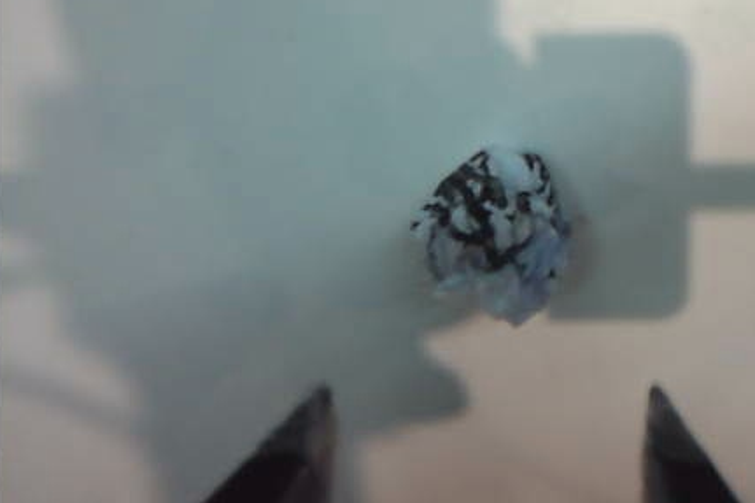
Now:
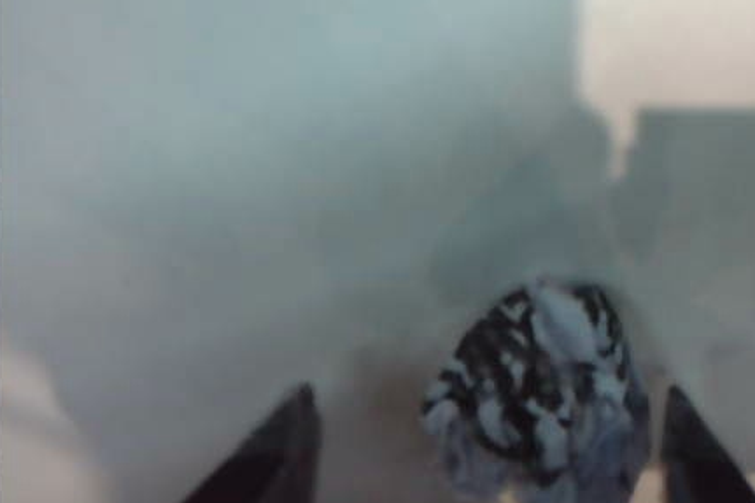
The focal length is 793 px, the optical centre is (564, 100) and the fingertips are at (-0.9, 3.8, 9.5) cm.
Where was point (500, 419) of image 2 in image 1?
[465, 216]
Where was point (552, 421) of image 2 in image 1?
[501, 215]
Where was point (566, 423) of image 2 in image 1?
[510, 217]
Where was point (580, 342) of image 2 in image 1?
[521, 180]
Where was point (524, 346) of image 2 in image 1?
[482, 175]
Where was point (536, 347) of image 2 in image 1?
[490, 176]
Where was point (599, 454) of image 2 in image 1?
[536, 259]
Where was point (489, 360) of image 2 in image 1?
[458, 185]
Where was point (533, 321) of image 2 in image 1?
[488, 164]
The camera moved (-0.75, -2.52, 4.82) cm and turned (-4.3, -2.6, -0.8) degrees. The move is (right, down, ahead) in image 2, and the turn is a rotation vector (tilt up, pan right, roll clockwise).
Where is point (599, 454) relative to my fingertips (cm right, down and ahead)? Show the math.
Same point in image 1: (536, 259)
Lens distortion: small
Corrected for the turn = (536, 259) rotated by (4.3, 2.6, 0.8) degrees = (570, 198)
Parallax in y = 198 − 454 = -256 px
Pixels from centre = 198 − 100 = 98 px
Depth = (focal length × move down − pixels from centre × move ahead) ÷ parallax = (793 × (-2.52) − 98 × 4.82) ÷ (-256) = (-1998.36 − 472.36) ÷ (-256) = -2470.72 ÷ (-256) = 9.7 cm
Right of the camera = (x − centre x) × depth ÷ focal length = (599 − 564) × 9.7 ÷ 793 = 0.4 cm
Down from the camera = (y − centre y) × depth ÷ focal length = (454 − 100) × 9.7 ÷ 793 = 4.3 cm
From the fingertips = (right, down, depth) − fingertips = (0.4, 4.3, 9.7) − (-0.9, 3.8, 9.5) = (1.3, 0.5, 0.2) cm
Would the fingertips close on that exact spot? yes
